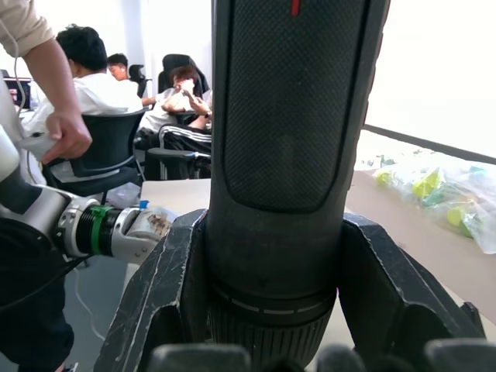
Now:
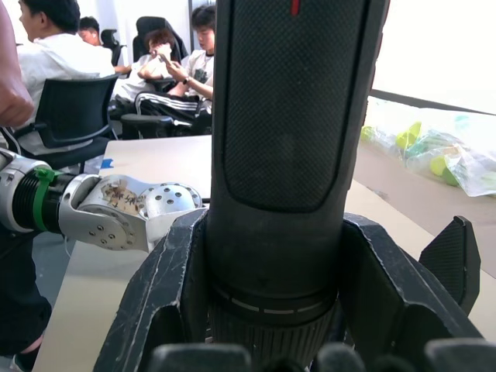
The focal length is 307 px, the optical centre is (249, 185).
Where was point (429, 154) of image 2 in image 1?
[446, 206]
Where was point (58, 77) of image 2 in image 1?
[90, 110]
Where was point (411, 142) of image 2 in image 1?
[427, 192]
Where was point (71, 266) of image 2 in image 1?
hidden
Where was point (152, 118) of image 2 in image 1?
[176, 152]
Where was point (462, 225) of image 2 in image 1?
[470, 312]
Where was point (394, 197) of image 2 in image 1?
[412, 248]
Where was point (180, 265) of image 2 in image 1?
on the gripper
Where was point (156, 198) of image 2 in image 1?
hidden
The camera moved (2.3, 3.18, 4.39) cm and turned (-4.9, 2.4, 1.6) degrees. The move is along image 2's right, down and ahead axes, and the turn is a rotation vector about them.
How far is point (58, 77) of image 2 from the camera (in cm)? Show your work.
Same point in image 1: (90, 110)
Lens distortion: small
Without the rotation = (90, 110) rotated by (4.9, -2.4, -1.6) degrees = (67, 84)
Disparity in x = 67 - 58 = 9 px, too small to triangulate
Depth ~ 129.4 cm
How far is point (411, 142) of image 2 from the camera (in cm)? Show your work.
Same point in image 1: (427, 192)
Lens distortion: small
Without the rotation = (427, 192) rotated by (4.9, -2.4, -1.6) degrees = (410, 161)
Disparity in y = 161 - 142 = 19 px
Pixels from centre = 161 - 185 = -24 px
Depth = (focal length * move down - pixels from centre * move ahead) / disparity = (307 * 3.18 - (-24) * 4.39) / 19 = (976.26 - (-105.36)) / 19 = 1081.62 / 19 = 56.9 cm
